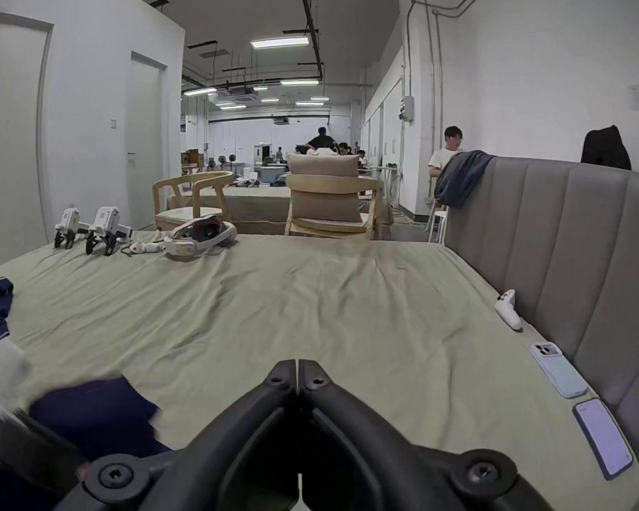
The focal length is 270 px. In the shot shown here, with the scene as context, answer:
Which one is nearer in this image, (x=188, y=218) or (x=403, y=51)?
(x=188, y=218)

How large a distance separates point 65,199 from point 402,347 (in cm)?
275.1

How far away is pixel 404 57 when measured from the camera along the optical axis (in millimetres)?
3511

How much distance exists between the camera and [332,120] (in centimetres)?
708.7

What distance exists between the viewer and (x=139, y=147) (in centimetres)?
262.1

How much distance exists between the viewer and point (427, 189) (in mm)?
3492

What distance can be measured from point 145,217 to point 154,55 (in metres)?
2.219

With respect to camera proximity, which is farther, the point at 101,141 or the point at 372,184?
the point at 101,141

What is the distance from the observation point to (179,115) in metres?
3.268

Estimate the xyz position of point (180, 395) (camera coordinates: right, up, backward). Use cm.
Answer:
(-19.9, -20.7, -32.0)

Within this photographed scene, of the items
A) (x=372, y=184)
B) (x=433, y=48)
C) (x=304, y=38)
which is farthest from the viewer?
(x=304, y=38)

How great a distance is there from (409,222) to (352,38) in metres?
6.696

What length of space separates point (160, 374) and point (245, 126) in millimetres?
8079

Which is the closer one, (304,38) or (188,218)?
(188,218)

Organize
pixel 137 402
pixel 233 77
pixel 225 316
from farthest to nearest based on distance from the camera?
1. pixel 233 77
2. pixel 225 316
3. pixel 137 402

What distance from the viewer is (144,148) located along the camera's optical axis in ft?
8.902

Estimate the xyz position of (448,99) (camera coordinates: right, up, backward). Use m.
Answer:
(1.809, 2.105, -3.003)

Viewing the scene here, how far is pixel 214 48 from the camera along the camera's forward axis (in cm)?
677.1

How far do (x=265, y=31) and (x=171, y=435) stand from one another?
9.416 m

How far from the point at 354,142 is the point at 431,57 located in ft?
14.634

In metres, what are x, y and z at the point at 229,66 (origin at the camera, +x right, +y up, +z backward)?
(-3.075, 6.698, -7.510)

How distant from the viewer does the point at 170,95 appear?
2934 mm

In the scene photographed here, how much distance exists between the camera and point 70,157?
5.171 feet
